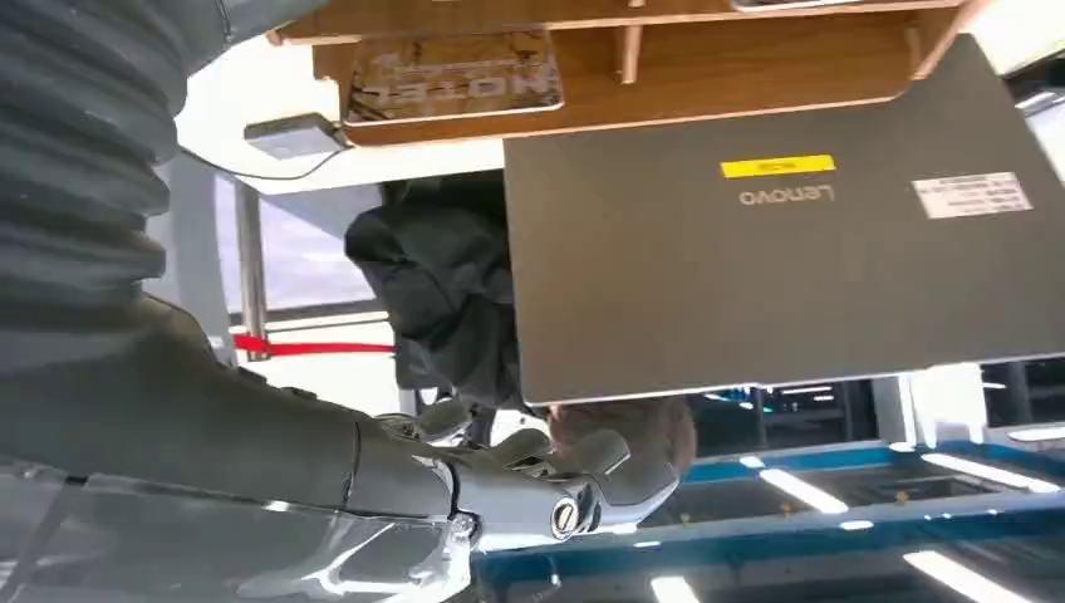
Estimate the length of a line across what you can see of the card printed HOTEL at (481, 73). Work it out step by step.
Real size ≈ 5.7 cm
Endpoints: (343, 83), (558, 69)
Size in pixels = √((558 − 343)² + (83 − 69)²) = 215 px
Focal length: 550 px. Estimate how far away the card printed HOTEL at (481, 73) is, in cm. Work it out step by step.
Depth = focal length × real size ÷ size in pixels = 550 × 5.7 ÷ 215 = 14.6 cm
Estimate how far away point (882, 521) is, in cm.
374.4
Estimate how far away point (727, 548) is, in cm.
374.9
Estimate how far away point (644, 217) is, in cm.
34.5
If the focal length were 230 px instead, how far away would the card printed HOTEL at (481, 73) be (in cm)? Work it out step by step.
Depth = focal length × real size ÷ size in pixels = 230 × 5.7 ÷ 215 = 6.1 cm
